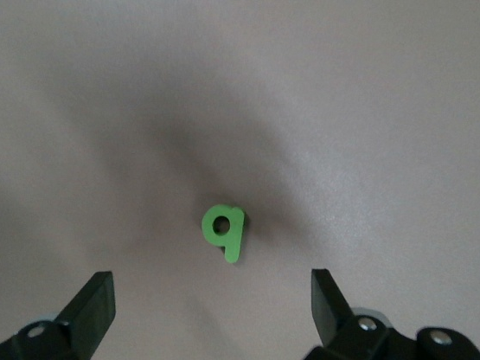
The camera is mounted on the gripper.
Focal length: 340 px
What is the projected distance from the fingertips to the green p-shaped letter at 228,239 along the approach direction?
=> around 3.4 cm
